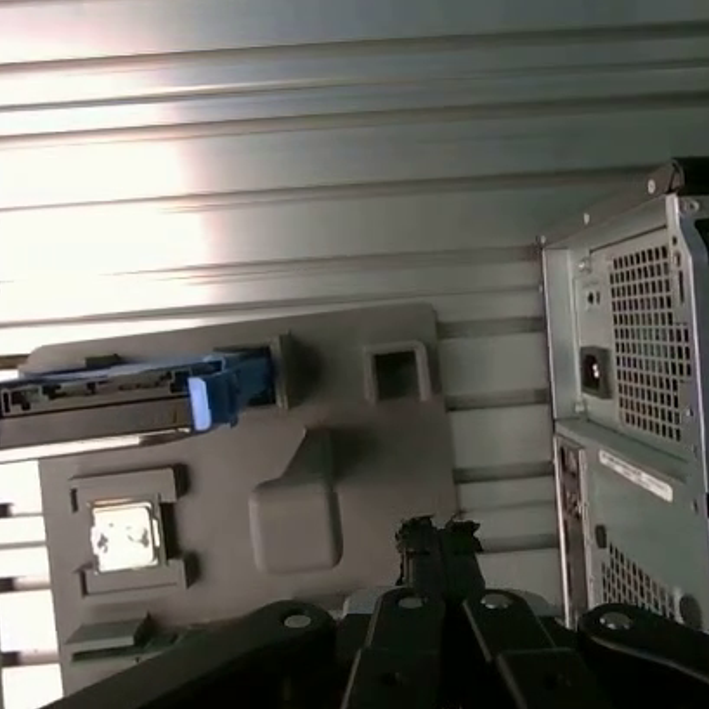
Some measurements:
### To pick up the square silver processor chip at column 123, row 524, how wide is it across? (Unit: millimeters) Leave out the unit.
35

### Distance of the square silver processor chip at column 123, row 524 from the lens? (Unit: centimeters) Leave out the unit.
35

